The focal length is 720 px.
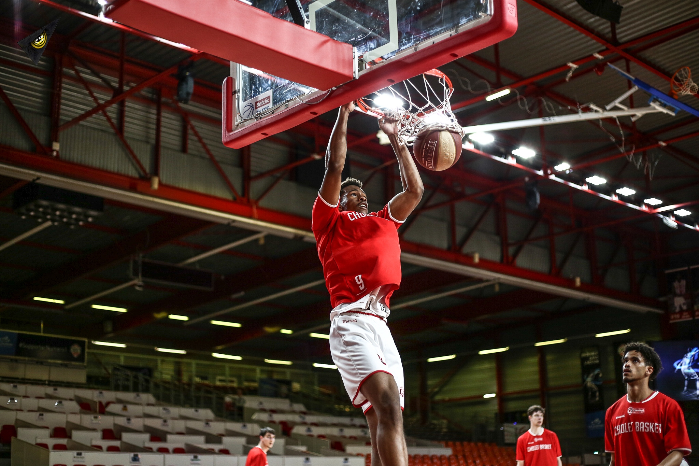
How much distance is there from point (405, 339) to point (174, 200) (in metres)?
20.5

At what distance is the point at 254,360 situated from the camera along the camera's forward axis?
111 feet

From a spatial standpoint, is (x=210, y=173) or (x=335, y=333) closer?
(x=335, y=333)

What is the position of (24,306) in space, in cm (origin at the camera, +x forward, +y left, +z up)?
(2402, 1084, -246)

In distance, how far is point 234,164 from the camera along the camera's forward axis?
56.3 ft

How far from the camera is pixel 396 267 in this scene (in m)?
4.80

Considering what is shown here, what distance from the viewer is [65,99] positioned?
49.0ft

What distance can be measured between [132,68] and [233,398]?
1540cm

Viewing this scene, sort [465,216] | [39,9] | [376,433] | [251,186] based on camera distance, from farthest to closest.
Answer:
[465,216]
[251,186]
[39,9]
[376,433]

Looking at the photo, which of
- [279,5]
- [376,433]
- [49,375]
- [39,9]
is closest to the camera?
[376,433]

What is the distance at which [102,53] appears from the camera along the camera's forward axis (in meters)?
15.6

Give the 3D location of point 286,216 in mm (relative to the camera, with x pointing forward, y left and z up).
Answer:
(17391, 1513, 404)

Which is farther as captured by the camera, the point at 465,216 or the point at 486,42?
the point at 465,216

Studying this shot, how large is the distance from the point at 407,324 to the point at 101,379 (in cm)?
1266

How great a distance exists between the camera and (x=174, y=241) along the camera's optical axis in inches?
788

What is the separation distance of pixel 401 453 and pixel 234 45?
8.64 ft

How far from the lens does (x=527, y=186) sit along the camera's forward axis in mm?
19312

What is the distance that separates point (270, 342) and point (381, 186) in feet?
51.8

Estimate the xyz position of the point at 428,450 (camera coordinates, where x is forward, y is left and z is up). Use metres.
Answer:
(24.44, -2.69, -7.38)

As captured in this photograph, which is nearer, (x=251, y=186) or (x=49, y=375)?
(x=251, y=186)

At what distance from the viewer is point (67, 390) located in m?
23.0

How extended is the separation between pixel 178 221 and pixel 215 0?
585 inches

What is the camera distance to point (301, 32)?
4.77 m
